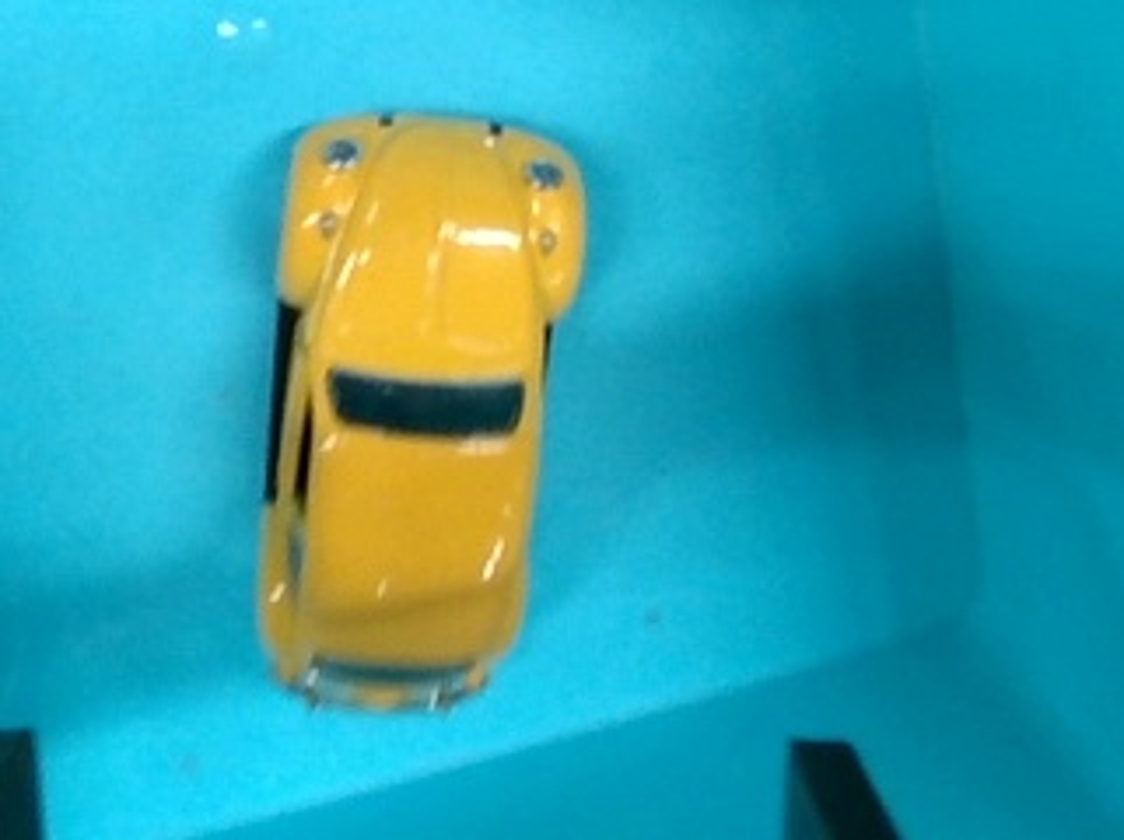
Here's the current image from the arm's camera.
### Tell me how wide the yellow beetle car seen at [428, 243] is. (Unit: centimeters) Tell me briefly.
Width-wise, the yellow beetle car seen at [428, 243] comes in at 4.2 centimeters.

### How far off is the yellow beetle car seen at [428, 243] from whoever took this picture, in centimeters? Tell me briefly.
The yellow beetle car seen at [428, 243] sits 20.5 centimeters from the camera.

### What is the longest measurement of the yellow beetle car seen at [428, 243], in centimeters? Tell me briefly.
A ruler laid along the yellow beetle car seen at [428, 243] would read about 10.2 centimeters.

